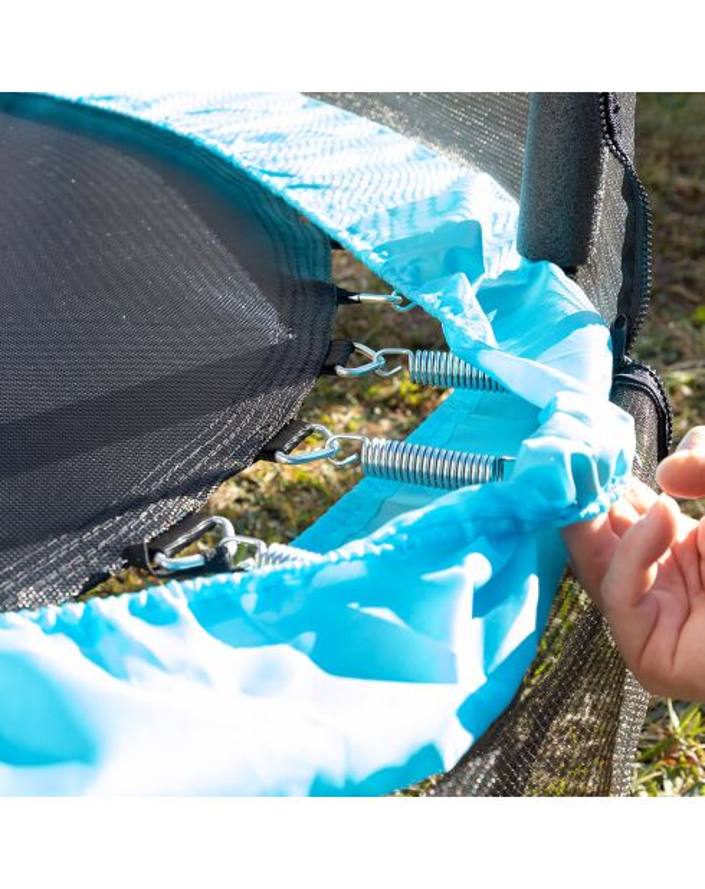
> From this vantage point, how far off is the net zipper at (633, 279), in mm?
Around 1015 mm.
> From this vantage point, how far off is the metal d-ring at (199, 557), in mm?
Around 831 mm.
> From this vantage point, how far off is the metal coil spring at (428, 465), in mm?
Around 885 mm.
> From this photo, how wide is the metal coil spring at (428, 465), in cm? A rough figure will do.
That'd be about 2 cm.
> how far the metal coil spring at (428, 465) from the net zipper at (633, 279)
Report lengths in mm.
Estimated: 218 mm.
